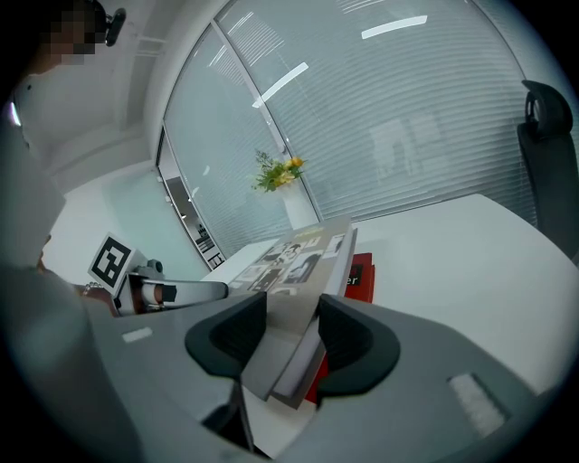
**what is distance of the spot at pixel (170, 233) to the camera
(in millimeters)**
About 1611 mm.

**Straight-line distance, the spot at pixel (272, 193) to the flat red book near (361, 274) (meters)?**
About 0.554 m.

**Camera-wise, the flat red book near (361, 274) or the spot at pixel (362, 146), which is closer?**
The flat red book near (361, 274).

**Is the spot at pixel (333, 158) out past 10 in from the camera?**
Yes.

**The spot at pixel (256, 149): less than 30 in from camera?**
Yes.

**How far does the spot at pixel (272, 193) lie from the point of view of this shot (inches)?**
About 26.0 in.

